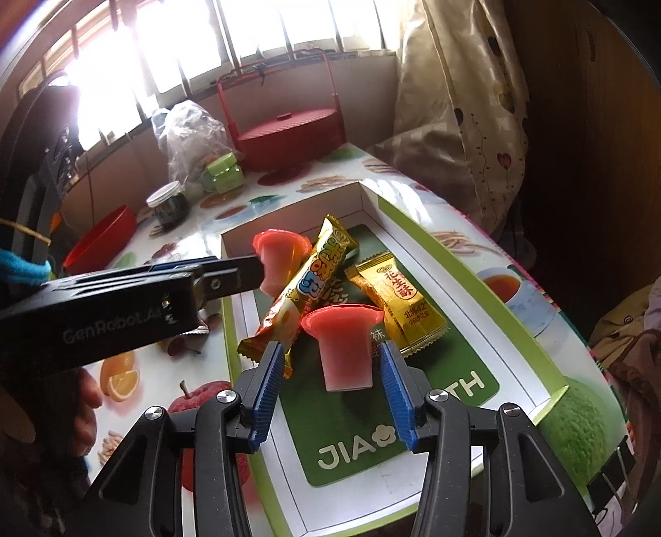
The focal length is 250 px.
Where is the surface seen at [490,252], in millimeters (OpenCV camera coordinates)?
(138, -25, 186)

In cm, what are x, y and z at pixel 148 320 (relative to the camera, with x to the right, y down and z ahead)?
(-5.4, 1.2, 6.2)

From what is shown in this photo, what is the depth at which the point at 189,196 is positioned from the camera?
417 mm

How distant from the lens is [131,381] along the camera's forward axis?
169mm

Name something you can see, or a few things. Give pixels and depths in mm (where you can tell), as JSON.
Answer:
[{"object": "long gold packet", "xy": [314, 281], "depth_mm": 172}, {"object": "red bowl", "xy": [103, 236]}, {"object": "yellow candy packet", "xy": [397, 302], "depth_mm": 150}]

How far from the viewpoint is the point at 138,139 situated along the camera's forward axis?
17.69 inches

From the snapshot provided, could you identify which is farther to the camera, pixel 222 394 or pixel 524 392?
pixel 524 392

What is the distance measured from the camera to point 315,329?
0.436 feet

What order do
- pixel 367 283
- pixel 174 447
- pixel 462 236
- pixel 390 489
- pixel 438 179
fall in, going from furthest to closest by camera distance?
1. pixel 438 179
2. pixel 462 236
3. pixel 367 283
4. pixel 390 489
5. pixel 174 447

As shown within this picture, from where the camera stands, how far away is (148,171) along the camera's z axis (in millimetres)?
511

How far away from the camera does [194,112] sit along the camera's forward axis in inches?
14.84

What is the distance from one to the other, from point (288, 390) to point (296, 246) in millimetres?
105

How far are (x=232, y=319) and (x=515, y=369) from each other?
18.4cm

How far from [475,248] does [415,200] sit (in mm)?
97

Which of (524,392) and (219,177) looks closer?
(524,392)

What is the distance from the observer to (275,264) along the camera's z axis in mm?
187

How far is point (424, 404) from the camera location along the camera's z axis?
0.246 feet

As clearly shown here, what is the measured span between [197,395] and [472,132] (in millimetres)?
660
